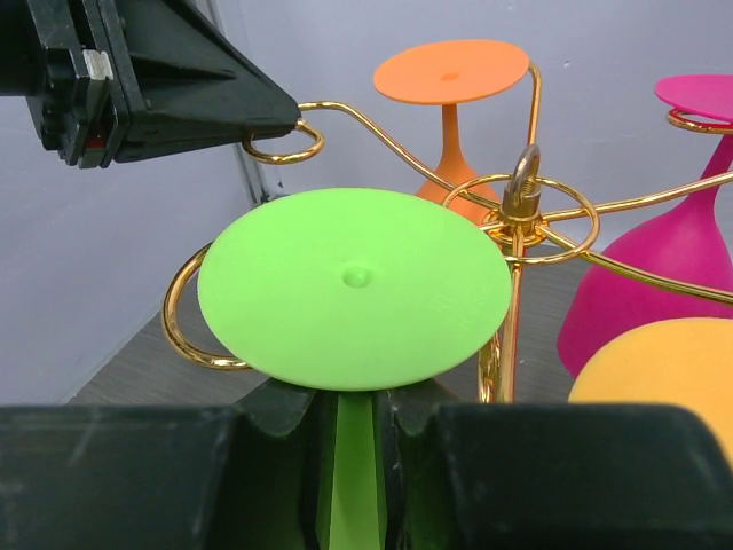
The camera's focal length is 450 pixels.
> How much farther off is the surface at (639, 55) than the surface at (387, 245)?
(A) 25.7 inches
(B) 13.8 inches
B
> Does the camera see the surface at (584, 116) at a greater distance than the surface at (541, 509)?
(A) No
(B) Yes
B
> I want to know how far the surface at (639, 55) is from the surface at (674, 70).
(A) 1.5 inches
(B) 0.8 inches
A
> Which of the surface at (512, 156) and the surface at (674, 70) is at the front, depth-wise?
(A) the surface at (512, 156)
(B) the surface at (674, 70)
B
> Give the depth of the surface at (488, 242) relative to the camera.
(A) 4.7 inches
(B) 8.9 inches
A
> distance from the surface at (584, 116) to the surface at (541, 509)?
(A) 23.6 inches
(B) 38.6 inches
A
